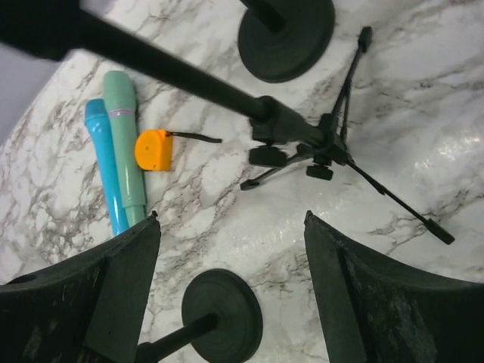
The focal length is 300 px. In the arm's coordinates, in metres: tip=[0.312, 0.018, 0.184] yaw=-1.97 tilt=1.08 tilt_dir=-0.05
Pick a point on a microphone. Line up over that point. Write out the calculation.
Microphone: pixel (119, 97)
Spot straight below the gripper: (333, 217)
Error right in the picture ~ -0.283 m
Error up in the picture ~ 0.172 m
Picture right, in the arm's axes = (cos(yaw), sin(yaw)) = (cos(-1.97), sin(-1.97)) = (-0.389, -0.921)
Picture up, in the arm's axes = (-sin(yaw), cos(yaw)) = (0.921, -0.389)
Move = error right * picture right + error up * picture up = -0.283 * (-0.389, -0.921) + 0.172 * (0.921, -0.389) = (0.268, 0.194) m
Target = tip + move = (0.312, 0.018) + (0.268, 0.194) = (0.580, 0.212) m
Length of the move = sqrt(0.268**2 + 0.194**2) = 0.331 m
Already lined up (within 0.02 m)? 0.331 >= 0.02, so no
